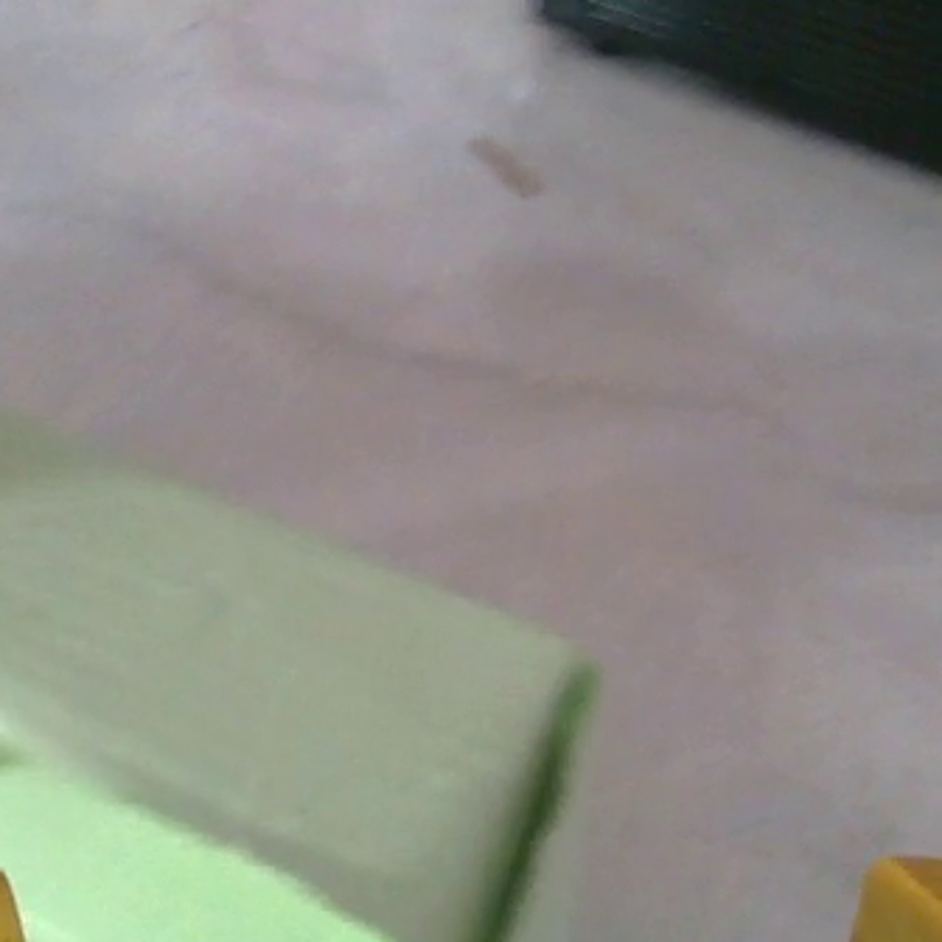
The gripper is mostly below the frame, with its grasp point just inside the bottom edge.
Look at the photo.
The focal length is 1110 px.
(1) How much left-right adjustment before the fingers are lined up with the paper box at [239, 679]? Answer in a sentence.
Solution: It comes to 2.0 cm left.
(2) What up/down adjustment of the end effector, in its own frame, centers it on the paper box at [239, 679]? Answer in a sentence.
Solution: You need 0.5 cm up.
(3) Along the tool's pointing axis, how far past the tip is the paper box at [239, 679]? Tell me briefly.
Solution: 2.8 cm ahead.
